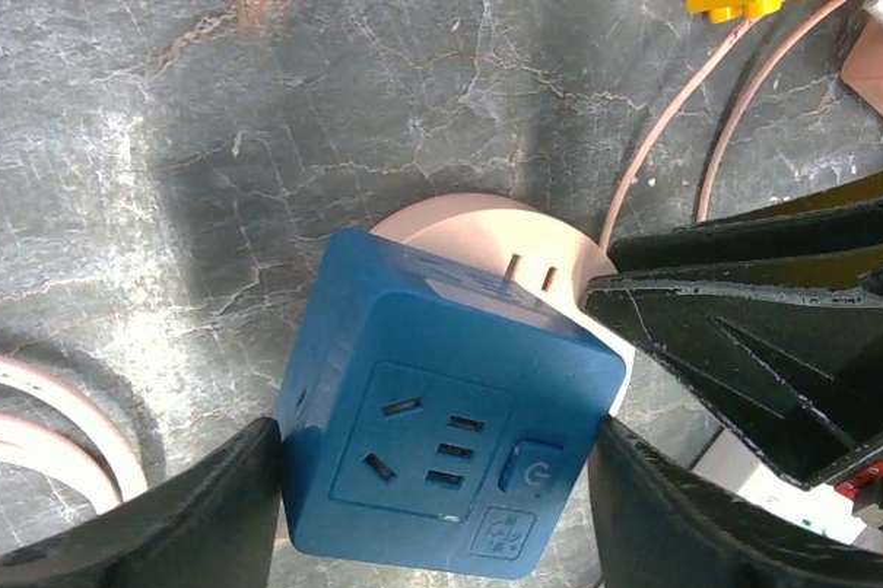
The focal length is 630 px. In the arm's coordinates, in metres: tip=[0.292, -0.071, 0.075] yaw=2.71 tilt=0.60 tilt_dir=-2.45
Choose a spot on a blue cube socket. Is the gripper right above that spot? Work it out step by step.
Blue cube socket: pixel (450, 390)
Where the gripper would land: (436, 431)
Gap right in the picture ~ -0.002 m
Gap up in the picture ~ 0.020 m
Picture right, in the arm's axes = (cos(yaw), sin(yaw)) = (cos(2.71), sin(2.71)) = (-0.908, 0.418)
Picture up, in the arm's axes = (-sin(yaw), cos(yaw)) = (-0.418, -0.908)
Move = gap right * picture right + gap up * picture up = -0.002 * (-0.908, 0.418) + 0.020 * (-0.418, -0.908) = (-0.007, -0.019) m
New position = tip + move = (0.292, -0.071) + (-0.007, -0.019) = (0.285, -0.090) m
Length of the move = sqrt((-0.007)**2 + (-0.019)**2) = 0.02025 m
Lined up (within 0.02 m)? 0.02025 >= 0.02, so no
